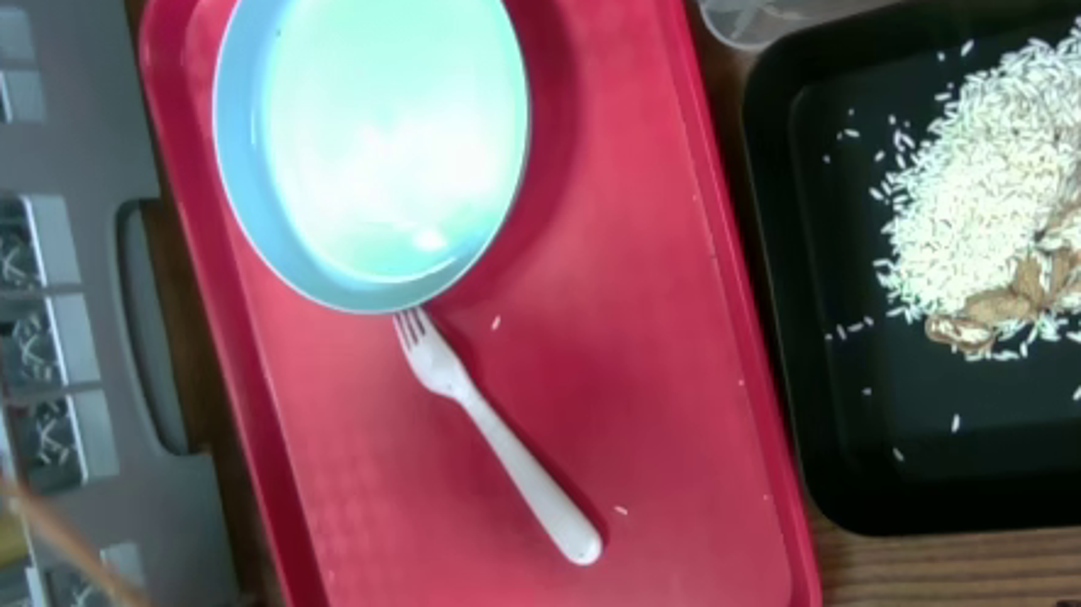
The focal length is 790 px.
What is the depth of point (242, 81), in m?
0.40
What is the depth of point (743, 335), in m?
0.33
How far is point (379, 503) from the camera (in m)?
0.42
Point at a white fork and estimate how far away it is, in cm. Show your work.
Location: (435, 364)
Opposite edges: (396, 314), (592, 561)
Apparent size = √((592 - 396)² + (561 - 314)²) = 315 px
True size ≈ 15.5 cm
Depth = focal length · true size / apparent size = 790 · 15.5 / 315 = 38.9 cm
